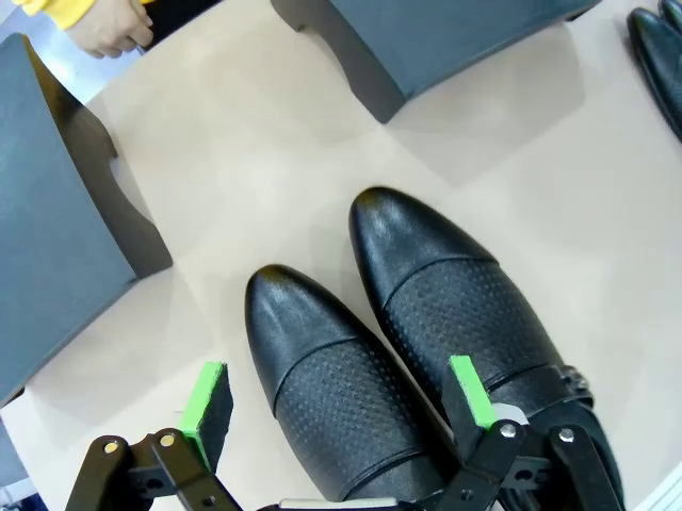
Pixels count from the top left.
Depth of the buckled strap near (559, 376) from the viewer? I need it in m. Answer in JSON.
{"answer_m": 0.168}
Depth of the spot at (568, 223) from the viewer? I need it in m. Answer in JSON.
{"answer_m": 0.252}
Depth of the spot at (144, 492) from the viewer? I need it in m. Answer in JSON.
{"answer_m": 0.090}
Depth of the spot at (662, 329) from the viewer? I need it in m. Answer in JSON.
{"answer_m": 0.232}
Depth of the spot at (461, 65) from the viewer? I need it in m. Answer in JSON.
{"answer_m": 0.212}
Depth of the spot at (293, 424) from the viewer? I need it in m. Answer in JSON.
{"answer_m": 0.207}
